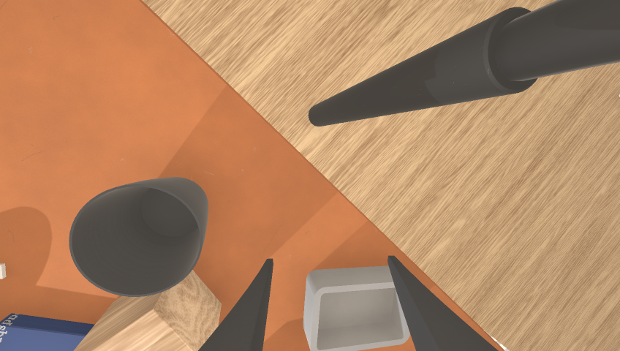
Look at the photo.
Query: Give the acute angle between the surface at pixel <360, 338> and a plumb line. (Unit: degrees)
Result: 0
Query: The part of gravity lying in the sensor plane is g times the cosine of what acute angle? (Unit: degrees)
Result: 74
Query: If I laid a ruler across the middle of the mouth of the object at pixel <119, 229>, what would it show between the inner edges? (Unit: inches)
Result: 3
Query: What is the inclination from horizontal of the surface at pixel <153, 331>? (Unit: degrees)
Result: 0
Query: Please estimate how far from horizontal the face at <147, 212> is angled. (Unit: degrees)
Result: 0
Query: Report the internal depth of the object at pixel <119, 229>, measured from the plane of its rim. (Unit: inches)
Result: 3
